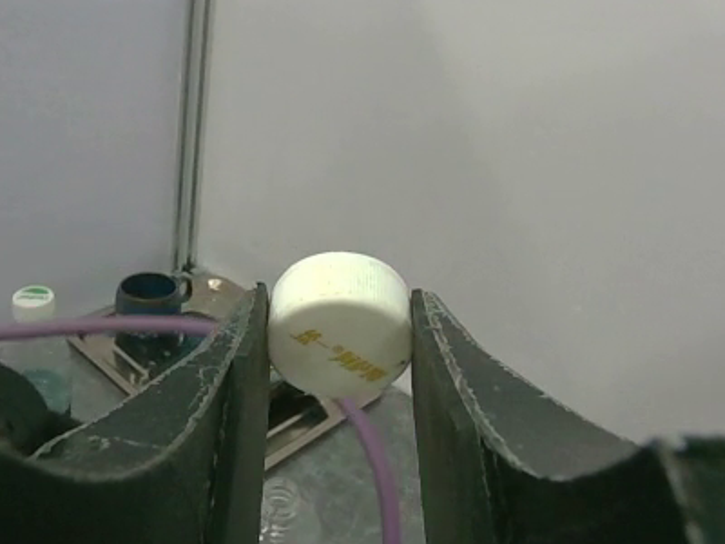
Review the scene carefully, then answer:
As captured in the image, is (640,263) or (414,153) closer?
(640,263)

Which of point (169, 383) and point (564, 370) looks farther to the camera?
point (564, 370)

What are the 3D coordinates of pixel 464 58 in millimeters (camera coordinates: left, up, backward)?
(-112, 233, -760)

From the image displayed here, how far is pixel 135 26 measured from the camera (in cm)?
90.0

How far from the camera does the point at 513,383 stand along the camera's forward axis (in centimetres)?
9.7

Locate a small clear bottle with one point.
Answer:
(283, 506)

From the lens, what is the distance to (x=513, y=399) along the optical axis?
0.298 ft

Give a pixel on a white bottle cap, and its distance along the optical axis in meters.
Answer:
(338, 320), 0.131 meters

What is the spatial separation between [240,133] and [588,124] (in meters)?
0.502

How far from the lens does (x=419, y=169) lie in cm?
83.7

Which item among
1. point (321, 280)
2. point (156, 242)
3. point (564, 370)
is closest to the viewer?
point (321, 280)

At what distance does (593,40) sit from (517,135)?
0.125 m

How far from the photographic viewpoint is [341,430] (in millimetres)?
833

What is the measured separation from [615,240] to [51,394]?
548 millimetres

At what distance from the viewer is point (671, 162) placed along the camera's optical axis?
0.666 metres

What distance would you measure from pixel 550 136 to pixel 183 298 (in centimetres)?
53.6

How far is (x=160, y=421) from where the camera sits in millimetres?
84

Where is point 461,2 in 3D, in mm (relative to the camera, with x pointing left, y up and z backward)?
(-107, 290, -742)

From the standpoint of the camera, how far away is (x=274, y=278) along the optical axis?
3.420 feet
